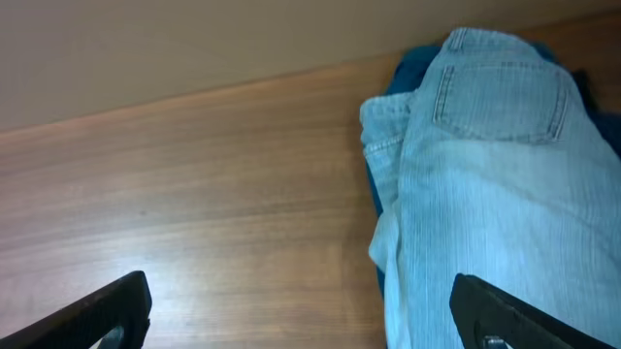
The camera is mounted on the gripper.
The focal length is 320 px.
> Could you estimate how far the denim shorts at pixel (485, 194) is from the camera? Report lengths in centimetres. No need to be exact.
30 centimetres
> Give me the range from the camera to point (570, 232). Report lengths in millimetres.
273 millimetres
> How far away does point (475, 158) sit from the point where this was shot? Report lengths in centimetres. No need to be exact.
31 centimetres
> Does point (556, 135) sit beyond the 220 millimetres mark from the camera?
Yes
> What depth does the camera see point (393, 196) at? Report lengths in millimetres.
359 millimetres
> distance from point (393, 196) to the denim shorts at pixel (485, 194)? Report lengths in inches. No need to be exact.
4 inches
